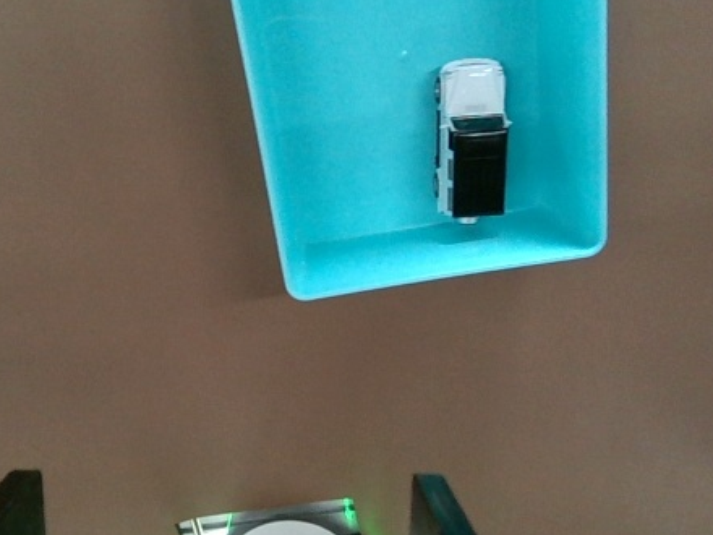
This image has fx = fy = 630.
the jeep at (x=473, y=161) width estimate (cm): 5.5
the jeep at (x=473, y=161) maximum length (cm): 13.0
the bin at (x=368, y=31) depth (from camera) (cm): 51.3
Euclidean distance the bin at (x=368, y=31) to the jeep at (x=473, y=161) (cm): 13.7
